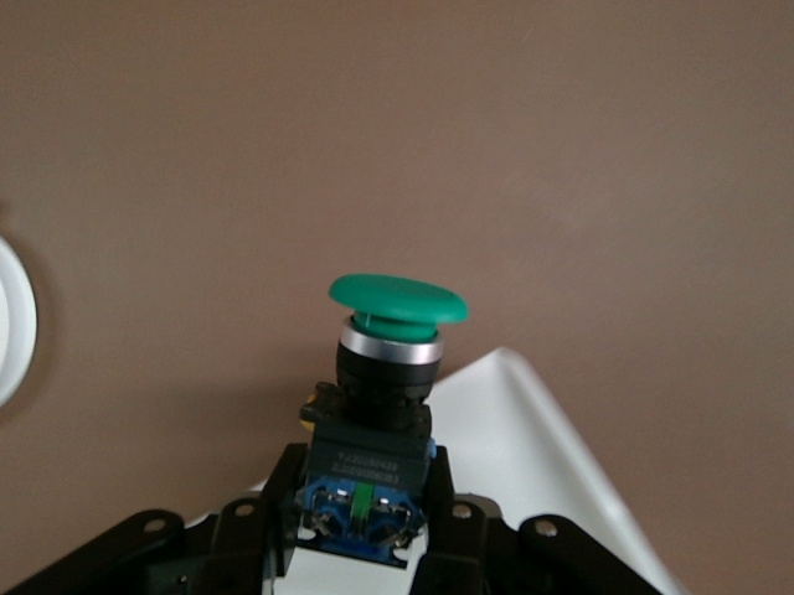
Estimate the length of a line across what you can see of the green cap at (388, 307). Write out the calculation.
Actual span ≈ 3.7 cm
Edges: (335, 300), (464, 318)
Span in pixels = √((464 − 335)² + (318 − 300)²) = 130 px
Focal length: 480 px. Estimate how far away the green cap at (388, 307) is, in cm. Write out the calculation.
Distance from the camera = focal length × actual span / span in pixels = 480 × 3.7 / 130 = 13.7 cm
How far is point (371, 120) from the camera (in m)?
0.33
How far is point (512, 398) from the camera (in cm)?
31.7
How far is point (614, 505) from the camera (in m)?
0.31
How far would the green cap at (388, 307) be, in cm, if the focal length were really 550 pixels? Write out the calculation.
Distance from the camera = focal length × actual span / span in pixels = 550 × 3.7 / 130 = 15.7 cm
